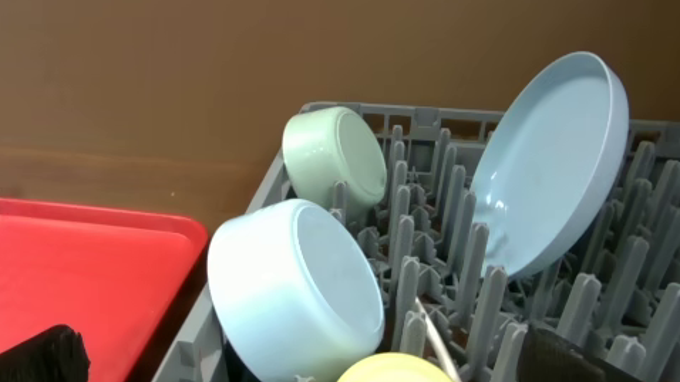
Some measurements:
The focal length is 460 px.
Question: Based on this photo, what's the distance between pixel (40,129) and the bowls near (298,287)? Report lengths in meters. A rough figure will do. Just the number.
Answer: 0.60

Question: How far off is the bowls near (298,287) from whoever took this picture? Report lengths in meters. A rough figure will do. Just the number.
Answer: 0.23

Question: Which sits further from the lens, pixel (17,262) or pixel (188,20)?
Answer: pixel (188,20)

Question: how far between pixel (121,66) and pixel (537,117)
Report lengths in meters. A rough figure will do. Just the number.
Answer: 0.50

Question: For pixel (74,87) and pixel (537,117), whose distance to the camera is larger?
Answer: pixel (74,87)

Question: How far away does pixel (40,129) sit from the point where this was shot? Report lengths in meters. A rough figure will do. Just the number.
Answer: 0.64

